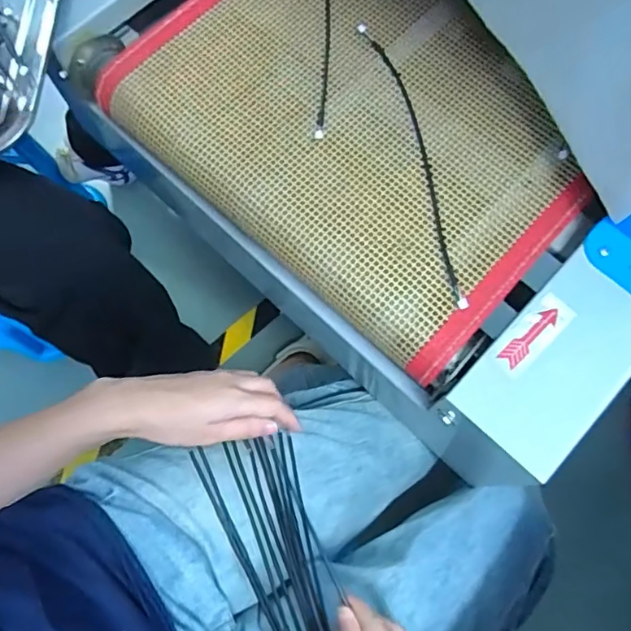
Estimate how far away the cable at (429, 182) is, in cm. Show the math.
Endpoints: (366, 25), (467, 303)
Actual span ≈ 24.9 cm
Span in pixels = √((467 − 366)² + (303 − 25)²) = 296 px
Focal length ≈ 550 px
Distance from the camera = focal length × actual span / span in pixels = 550 × 24.9 / 296 = 46.3 cm
